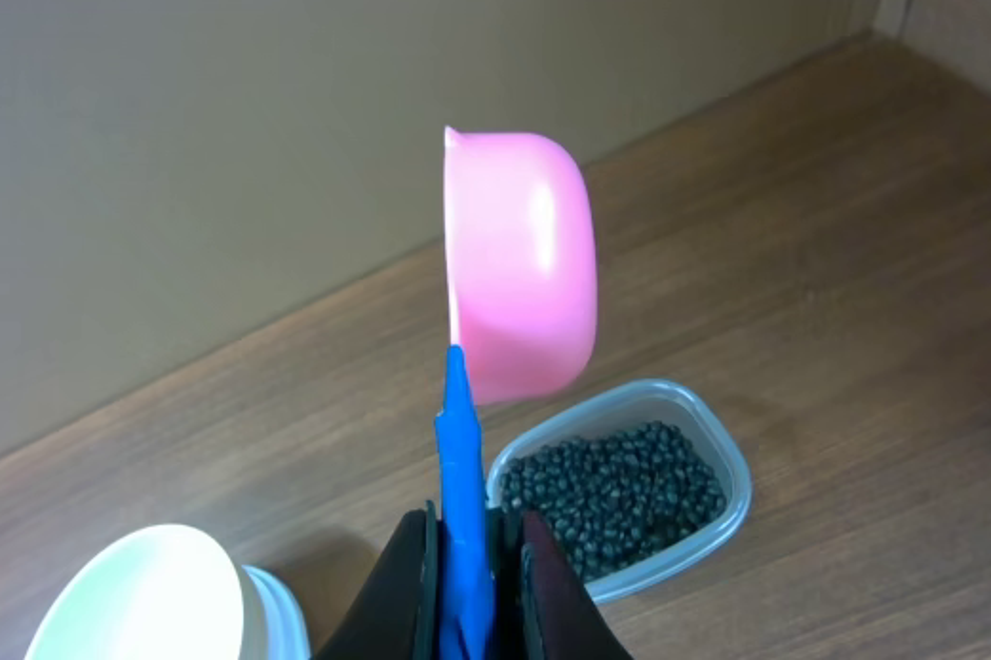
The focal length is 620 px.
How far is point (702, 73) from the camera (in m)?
0.637
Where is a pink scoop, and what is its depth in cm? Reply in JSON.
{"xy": [516, 206], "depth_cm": 13.3}
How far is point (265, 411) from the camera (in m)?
0.605
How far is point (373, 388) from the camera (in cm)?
58.4
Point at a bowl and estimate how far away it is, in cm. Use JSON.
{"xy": [647, 400], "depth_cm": 42.9}
